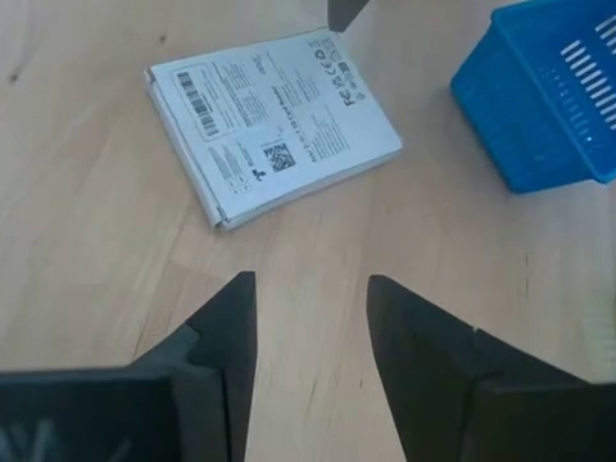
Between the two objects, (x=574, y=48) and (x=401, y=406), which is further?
(x=574, y=48)

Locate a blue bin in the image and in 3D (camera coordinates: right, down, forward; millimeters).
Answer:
[565, 89], at (202, -112, 340)

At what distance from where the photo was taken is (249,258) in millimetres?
202

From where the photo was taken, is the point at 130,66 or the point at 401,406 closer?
the point at 401,406

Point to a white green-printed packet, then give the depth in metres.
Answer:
[275,126], 0.212 metres

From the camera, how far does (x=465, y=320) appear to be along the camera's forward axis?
24.3 cm

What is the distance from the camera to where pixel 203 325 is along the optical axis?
7.3 centimetres

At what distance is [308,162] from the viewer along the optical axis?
0.704 ft

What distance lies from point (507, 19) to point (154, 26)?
0.204 m

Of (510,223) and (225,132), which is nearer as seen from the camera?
(225,132)

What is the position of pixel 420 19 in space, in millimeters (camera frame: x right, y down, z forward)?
(81, -153, 306)

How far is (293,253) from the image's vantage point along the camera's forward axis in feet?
0.695

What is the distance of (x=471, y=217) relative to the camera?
0.881ft

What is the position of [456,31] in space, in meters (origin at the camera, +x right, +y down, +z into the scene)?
(0.111, -0.150, 0.318)

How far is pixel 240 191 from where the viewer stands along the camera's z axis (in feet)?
0.640

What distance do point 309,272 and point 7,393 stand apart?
18.2cm

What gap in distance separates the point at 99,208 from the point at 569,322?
28.4cm

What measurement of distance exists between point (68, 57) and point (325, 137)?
5.32 inches

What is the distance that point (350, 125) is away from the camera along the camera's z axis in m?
0.232
